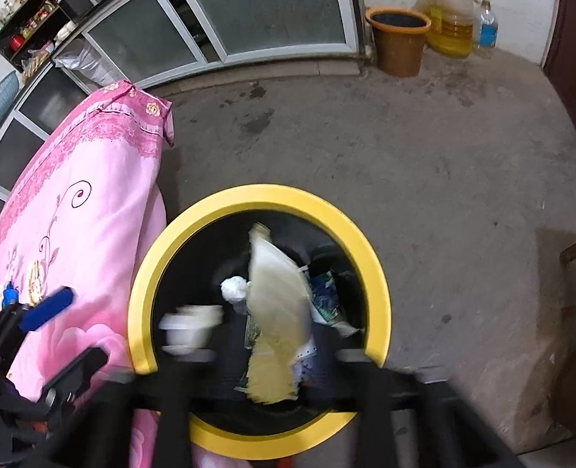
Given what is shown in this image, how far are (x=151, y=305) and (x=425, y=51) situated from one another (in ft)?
4.86

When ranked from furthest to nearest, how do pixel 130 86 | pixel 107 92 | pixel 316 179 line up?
pixel 316 179, pixel 130 86, pixel 107 92

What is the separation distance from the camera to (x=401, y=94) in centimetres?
88.1

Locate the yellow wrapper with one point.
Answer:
[274,303]

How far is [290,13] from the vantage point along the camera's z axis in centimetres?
73.2

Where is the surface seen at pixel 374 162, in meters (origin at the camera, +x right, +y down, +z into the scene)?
(0.282, -0.231, 0.801)

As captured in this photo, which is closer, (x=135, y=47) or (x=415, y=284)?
(x=415, y=284)

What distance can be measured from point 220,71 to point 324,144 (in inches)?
28.33

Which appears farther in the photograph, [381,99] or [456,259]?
[381,99]

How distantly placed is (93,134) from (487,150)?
1149 millimetres

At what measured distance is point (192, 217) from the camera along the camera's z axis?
28.3 cm

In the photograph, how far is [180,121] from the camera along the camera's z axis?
116.2cm

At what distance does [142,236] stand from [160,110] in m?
0.49

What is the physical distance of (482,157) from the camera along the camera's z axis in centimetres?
70.5

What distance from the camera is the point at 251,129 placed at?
1.00 metres

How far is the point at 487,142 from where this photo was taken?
0.72 meters

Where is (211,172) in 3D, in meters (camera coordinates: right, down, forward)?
(-0.291, -0.239, 0.963)

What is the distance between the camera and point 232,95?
1.12 m
